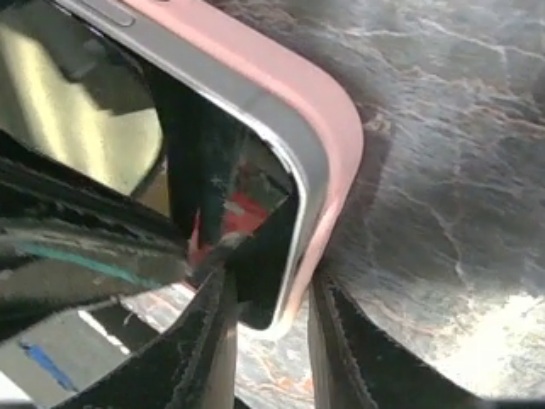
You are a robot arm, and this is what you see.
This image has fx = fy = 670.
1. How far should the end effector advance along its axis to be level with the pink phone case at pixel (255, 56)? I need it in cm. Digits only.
1.0
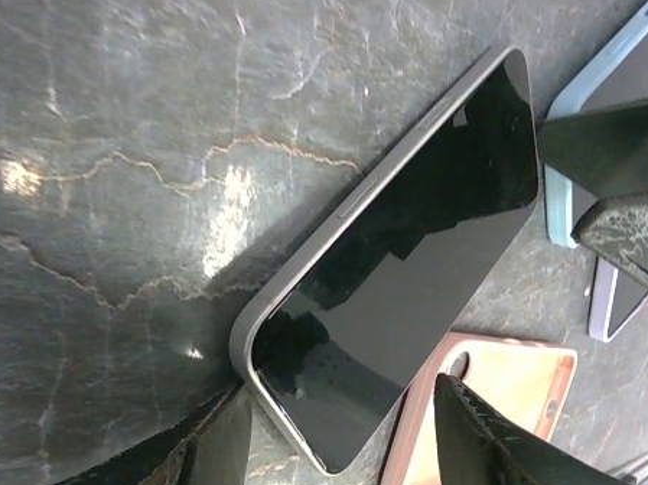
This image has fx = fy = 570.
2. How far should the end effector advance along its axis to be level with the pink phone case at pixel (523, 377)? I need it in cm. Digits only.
8.4
